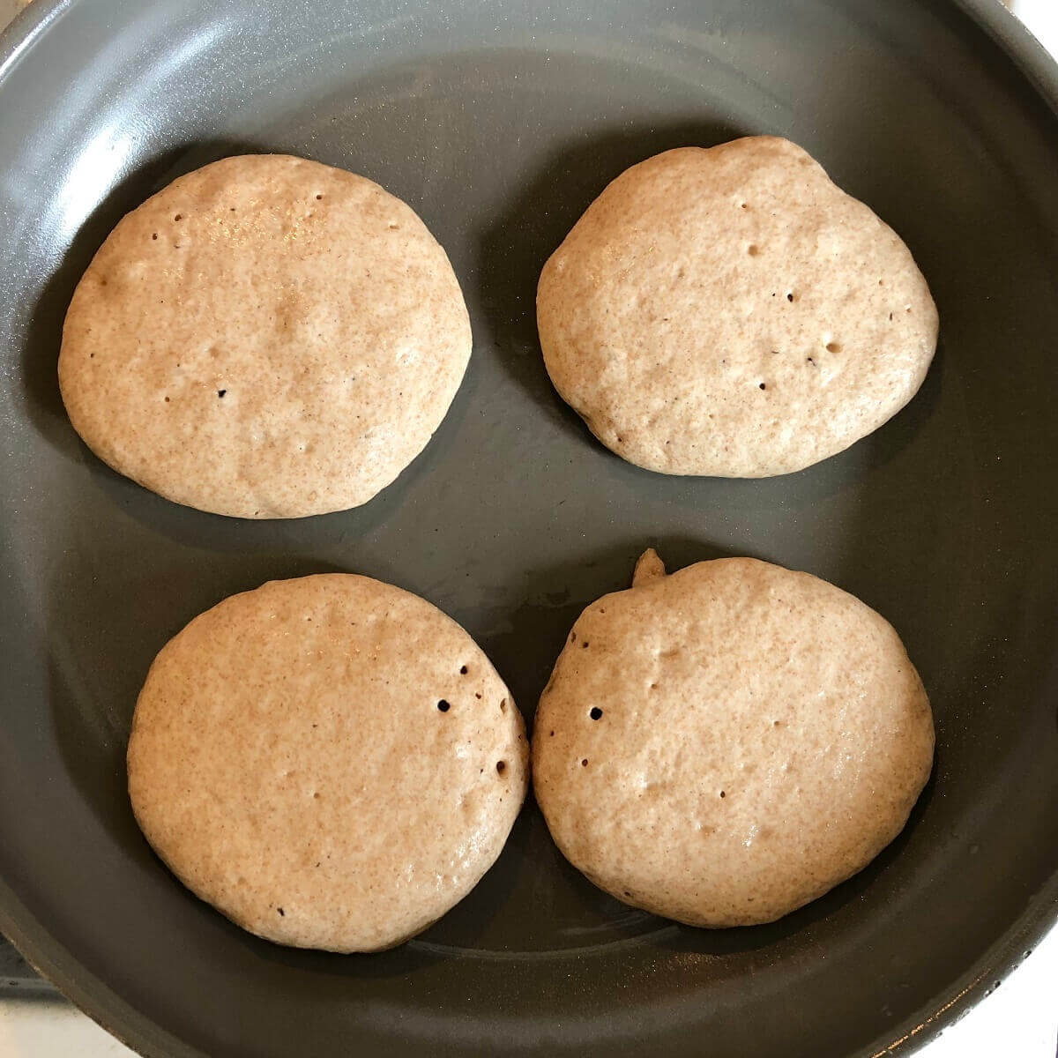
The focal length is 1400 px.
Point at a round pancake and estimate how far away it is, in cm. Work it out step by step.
Location: (265, 339)
Edge pixels: (59, 376), (462, 307)
Size in pixels = √((462 - 59)² + (376 - 307)²) = 409 px
True size ≈ 10.0 cm
Depth = focal length × true size / size in pixels = 1400 × 10.0 / 409 = 34.2 cm
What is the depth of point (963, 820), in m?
0.341
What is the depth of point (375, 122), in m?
0.360
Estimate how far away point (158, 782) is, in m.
0.334
